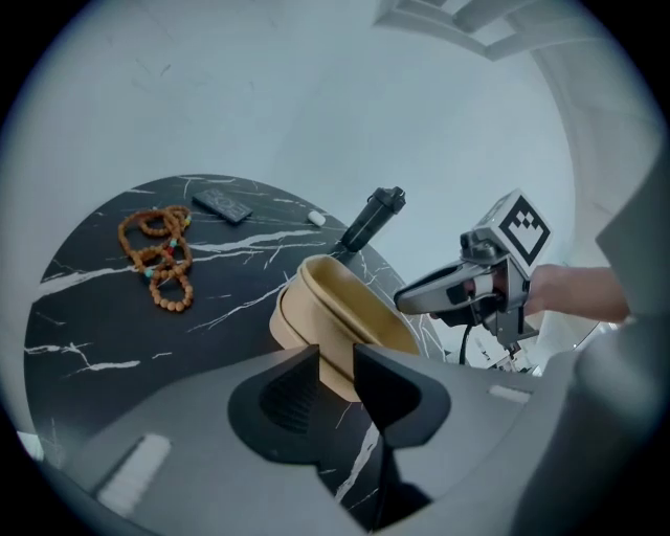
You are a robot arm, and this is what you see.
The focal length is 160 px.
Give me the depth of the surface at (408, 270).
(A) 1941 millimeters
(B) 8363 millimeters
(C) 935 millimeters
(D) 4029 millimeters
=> C
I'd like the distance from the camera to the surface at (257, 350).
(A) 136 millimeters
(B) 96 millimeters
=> A
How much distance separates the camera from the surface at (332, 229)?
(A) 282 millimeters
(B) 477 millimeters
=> B
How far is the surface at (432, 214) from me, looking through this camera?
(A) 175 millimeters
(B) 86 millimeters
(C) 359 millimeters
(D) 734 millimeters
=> D
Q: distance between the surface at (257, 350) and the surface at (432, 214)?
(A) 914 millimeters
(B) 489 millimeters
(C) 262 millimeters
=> A
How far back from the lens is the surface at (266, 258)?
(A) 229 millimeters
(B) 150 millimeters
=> A
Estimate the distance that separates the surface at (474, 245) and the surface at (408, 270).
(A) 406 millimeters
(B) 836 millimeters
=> B
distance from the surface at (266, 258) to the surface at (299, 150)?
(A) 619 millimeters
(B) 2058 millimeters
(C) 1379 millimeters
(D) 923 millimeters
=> A
